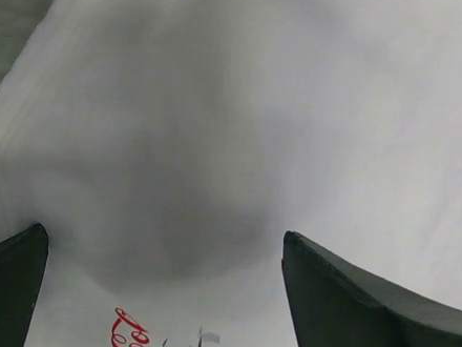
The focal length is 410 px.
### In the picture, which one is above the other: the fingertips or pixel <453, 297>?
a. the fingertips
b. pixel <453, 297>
a

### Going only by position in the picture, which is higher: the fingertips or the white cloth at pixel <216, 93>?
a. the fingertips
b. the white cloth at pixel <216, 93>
b

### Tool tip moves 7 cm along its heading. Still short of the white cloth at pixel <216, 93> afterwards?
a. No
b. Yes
a

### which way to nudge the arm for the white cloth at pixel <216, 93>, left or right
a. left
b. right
b

